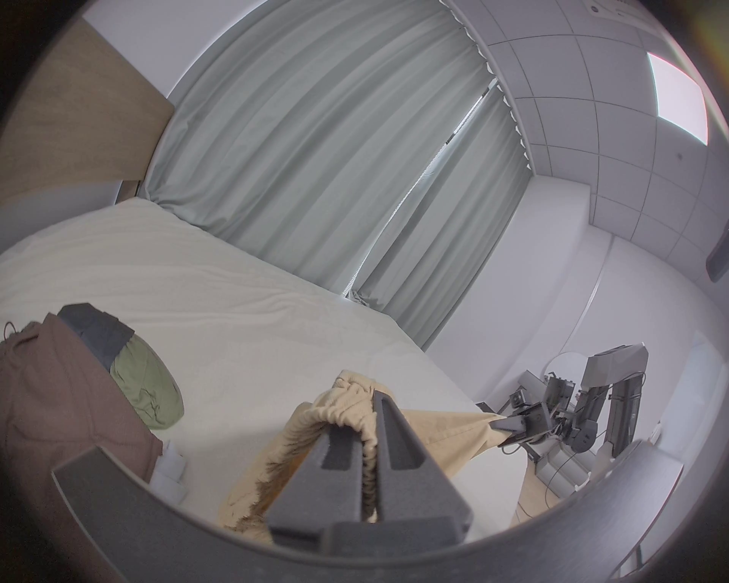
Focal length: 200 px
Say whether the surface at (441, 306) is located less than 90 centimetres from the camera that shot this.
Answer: no
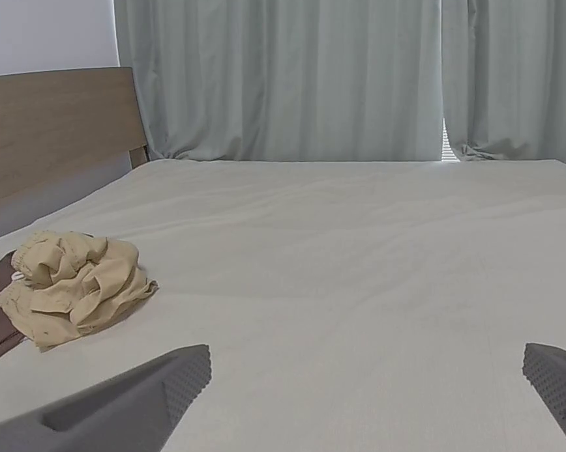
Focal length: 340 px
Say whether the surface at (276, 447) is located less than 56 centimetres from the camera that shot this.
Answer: yes
